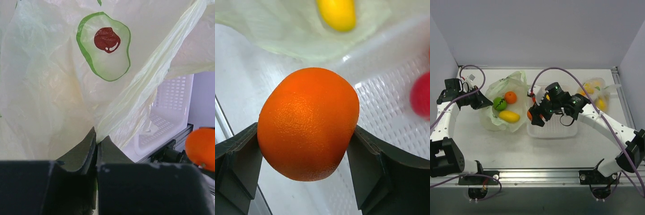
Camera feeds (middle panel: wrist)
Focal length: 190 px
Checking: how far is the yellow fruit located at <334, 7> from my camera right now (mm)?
Depth: 299 millimeters.
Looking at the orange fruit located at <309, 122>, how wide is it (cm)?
Close to 5.6 centimeters.
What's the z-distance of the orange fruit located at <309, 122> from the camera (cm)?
I'd say 9.9 centimeters.
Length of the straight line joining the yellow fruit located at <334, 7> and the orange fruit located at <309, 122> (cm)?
roughly 26.2 centimeters
